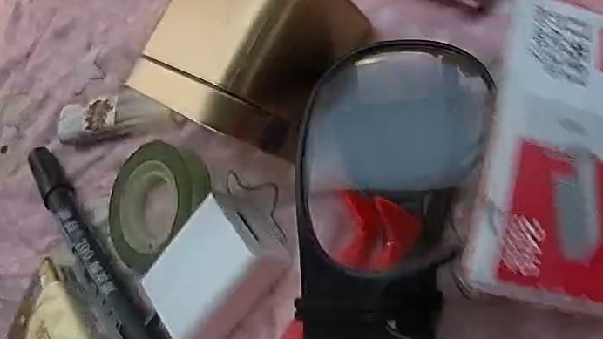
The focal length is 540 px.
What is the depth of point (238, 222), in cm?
15.9
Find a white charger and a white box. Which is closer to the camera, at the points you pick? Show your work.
White charger: at (224, 260), depth: about 15.5 cm
White box: at (563, 213), depth: about 11.0 cm
Depths: 11.0 < 15.5
Answer: white box
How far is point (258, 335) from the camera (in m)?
0.167
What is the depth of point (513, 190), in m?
0.109
